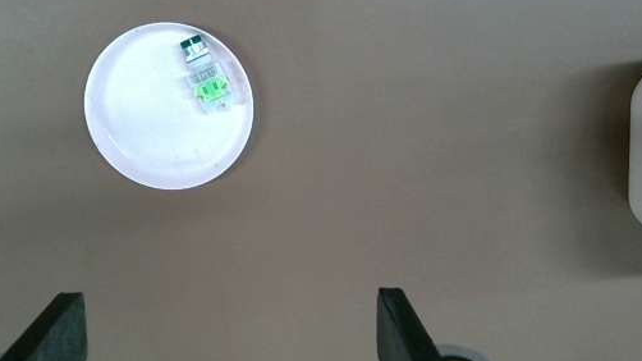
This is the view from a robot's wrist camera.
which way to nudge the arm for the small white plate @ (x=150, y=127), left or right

left

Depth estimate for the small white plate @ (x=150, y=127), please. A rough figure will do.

56 cm

